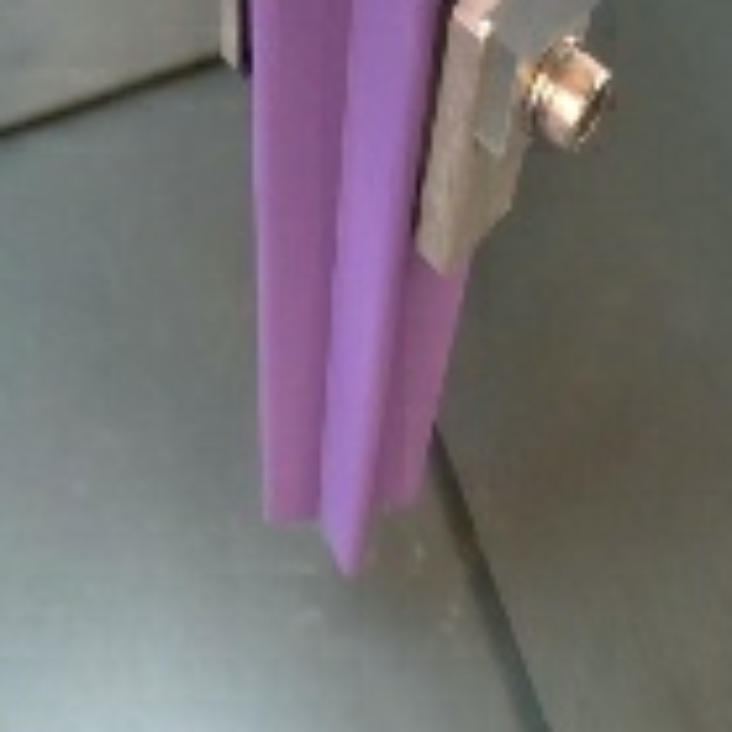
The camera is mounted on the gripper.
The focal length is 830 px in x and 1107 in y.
> depth from camera for the point at [360, 697]
A rough figure will do.
About 28 centimetres from the camera.
> How much distance separates the camera from the point at [181, 439]? A rough figure will do.
It's about 31 centimetres away.
> Which of the point at [329, 497] and the point at [581, 471] is at the greater distance from the camera?
the point at [581, 471]
> please estimate depth for the point at [560, 60]
A rough figure will do.
Somewhere near 11 centimetres.
> what is distance of the point at [129, 13] to the camera
A rough figure will do.
37 centimetres or so.
> i need the depth for the point at [60, 297]
A rough figure will do.
That's 34 centimetres.
